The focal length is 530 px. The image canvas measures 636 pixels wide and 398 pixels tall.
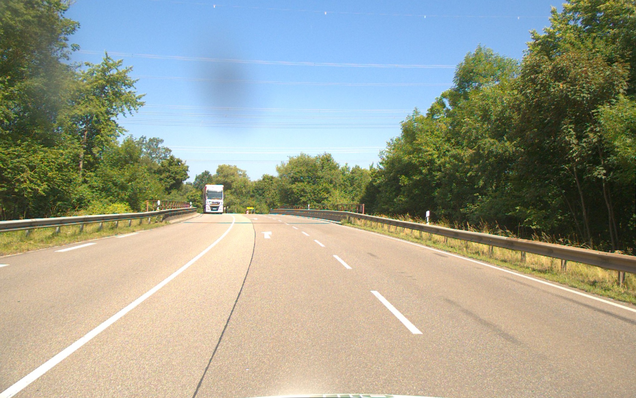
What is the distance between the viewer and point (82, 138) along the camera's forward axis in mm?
42843

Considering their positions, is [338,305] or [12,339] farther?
[338,305]

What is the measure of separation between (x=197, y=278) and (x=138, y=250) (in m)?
6.08

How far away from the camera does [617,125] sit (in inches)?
576

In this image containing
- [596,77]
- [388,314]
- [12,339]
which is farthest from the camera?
[596,77]

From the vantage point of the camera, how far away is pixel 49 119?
4108 cm

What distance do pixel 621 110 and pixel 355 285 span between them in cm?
1006

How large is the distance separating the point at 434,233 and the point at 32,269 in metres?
14.9

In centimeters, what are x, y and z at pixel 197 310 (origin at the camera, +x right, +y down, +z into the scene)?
(-173, 150, 734)

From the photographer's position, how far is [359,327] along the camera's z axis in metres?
6.54

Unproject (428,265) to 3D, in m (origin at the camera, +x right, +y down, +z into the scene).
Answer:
(2.52, 1.58, 12.78)

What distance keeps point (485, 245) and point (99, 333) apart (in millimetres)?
13528

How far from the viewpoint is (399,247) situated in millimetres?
17649

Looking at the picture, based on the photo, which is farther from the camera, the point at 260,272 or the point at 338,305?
the point at 260,272

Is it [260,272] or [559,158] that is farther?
[559,158]

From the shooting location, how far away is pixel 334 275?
35.5 ft

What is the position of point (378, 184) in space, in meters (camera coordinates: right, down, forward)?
(4.20, -0.84, 40.77)

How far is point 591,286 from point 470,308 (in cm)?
327

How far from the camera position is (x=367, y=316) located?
702 cm

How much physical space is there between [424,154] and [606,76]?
16963mm

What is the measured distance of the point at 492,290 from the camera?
9343 mm

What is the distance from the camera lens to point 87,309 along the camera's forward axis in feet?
23.8

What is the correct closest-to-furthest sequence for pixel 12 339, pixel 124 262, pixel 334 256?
pixel 12 339 → pixel 124 262 → pixel 334 256
